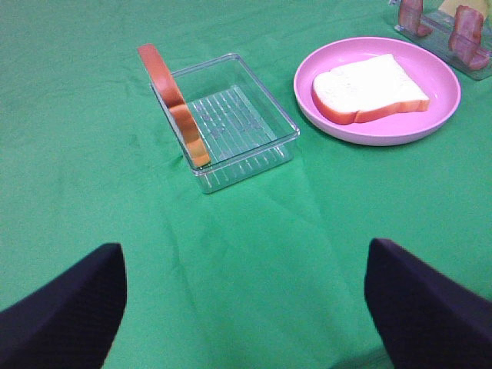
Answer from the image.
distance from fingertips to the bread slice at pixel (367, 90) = 44 centimetres
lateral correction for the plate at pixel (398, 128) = right
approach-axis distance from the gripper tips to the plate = 37 centimetres
